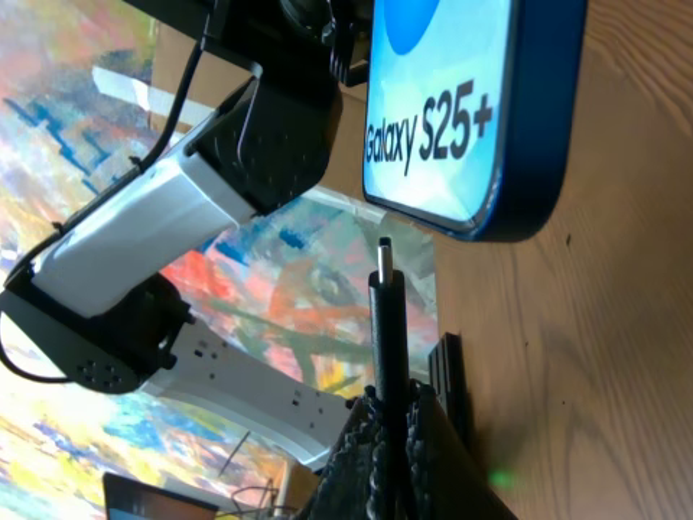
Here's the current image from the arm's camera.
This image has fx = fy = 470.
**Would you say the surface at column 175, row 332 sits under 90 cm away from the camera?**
yes

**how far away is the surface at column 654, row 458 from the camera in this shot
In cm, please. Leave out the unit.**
29.9

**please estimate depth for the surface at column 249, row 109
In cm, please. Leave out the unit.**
23.2

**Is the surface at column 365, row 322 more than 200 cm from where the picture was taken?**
no

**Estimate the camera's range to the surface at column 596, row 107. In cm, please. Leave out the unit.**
50.7

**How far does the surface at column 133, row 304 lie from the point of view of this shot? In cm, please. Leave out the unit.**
39.3

